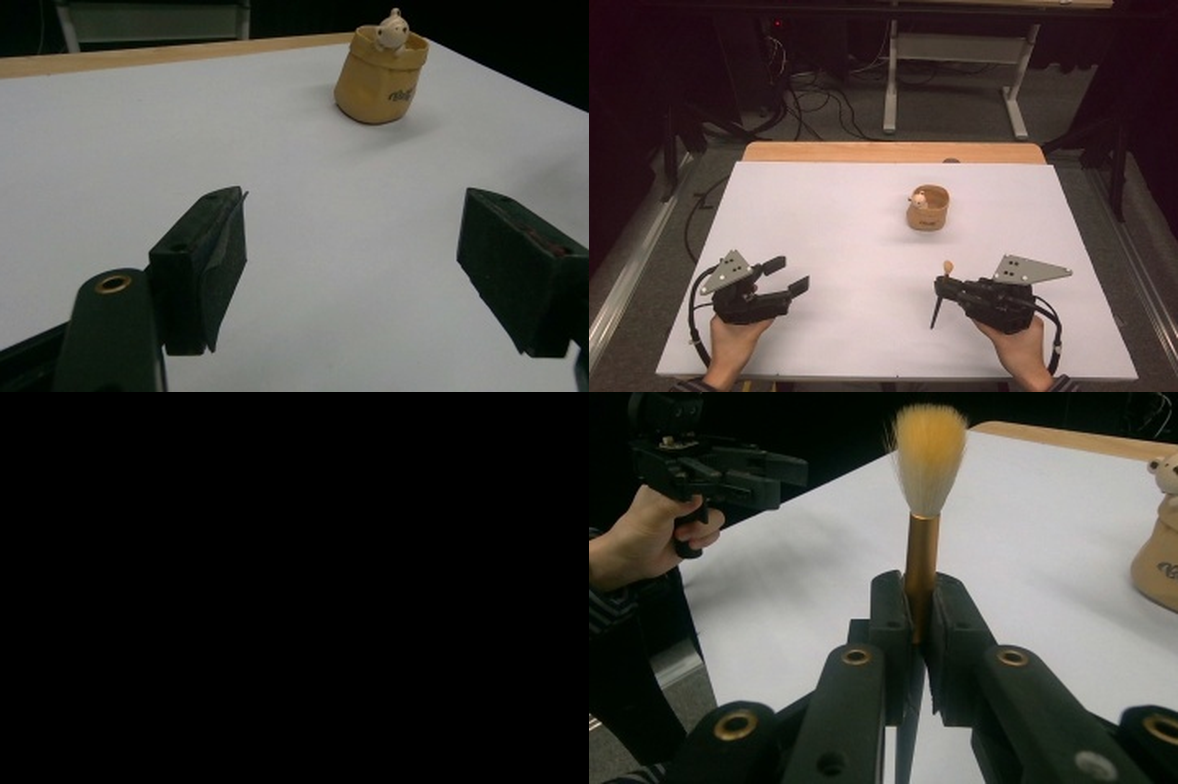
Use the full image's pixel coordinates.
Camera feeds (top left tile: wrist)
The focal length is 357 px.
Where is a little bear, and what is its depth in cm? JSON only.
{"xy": [393, 32], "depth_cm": 30.2}
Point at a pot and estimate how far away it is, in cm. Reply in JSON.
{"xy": [382, 75], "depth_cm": 33.3}
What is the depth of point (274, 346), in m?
0.18
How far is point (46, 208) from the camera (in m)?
0.22
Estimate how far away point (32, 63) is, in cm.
38.3
